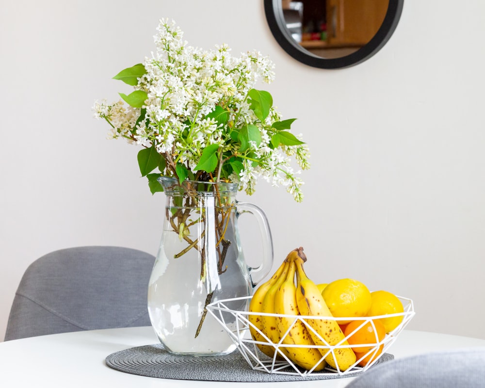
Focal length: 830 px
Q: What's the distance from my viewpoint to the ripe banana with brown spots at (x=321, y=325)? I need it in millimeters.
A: 1028 millimeters
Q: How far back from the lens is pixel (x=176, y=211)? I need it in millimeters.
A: 1175 millimeters
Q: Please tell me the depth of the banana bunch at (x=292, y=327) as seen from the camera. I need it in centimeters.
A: 103.6 centimeters
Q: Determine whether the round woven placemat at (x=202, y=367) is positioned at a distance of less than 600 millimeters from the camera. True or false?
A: false
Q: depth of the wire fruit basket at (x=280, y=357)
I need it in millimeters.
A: 1114 millimeters
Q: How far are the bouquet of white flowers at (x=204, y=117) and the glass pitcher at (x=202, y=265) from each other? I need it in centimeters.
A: 20.7 centimeters
